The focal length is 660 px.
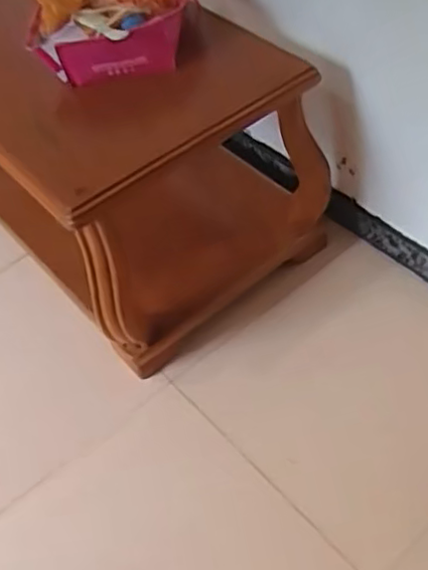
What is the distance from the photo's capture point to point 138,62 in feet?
4.27

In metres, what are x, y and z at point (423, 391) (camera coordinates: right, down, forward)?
(0.461, 0.235, 1.415)

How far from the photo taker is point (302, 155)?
147.8cm

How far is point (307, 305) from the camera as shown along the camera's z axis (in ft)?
5.27

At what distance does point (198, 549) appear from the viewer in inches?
48.22

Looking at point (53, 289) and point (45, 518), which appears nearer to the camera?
point (45, 518)

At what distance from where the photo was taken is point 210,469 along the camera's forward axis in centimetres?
132.7

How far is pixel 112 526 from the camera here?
1.26 metres

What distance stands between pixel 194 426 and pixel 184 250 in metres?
0.42

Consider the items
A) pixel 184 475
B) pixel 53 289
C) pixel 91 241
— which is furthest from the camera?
pixel 53 289

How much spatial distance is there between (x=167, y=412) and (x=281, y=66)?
759 mm

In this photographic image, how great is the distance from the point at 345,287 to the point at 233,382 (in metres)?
0.38

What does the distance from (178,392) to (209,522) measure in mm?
303

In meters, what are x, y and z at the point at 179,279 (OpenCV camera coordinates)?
(-0.079, -0.011, 1.581)

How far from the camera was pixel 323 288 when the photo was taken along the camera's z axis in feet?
5.33

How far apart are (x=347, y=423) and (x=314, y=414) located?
74 mm

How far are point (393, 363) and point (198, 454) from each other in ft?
1.59

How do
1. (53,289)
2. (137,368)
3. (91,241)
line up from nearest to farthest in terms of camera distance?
(91,241)
(137,368)
(53,289)

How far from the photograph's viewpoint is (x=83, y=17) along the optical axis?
1.33 metres

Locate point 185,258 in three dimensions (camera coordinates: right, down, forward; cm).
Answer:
(-6.5, -6.1, 158.7)

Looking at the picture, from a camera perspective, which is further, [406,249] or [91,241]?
[406,249]

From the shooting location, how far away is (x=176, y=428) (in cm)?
139.7

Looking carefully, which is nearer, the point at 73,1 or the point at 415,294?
the point at 73,1
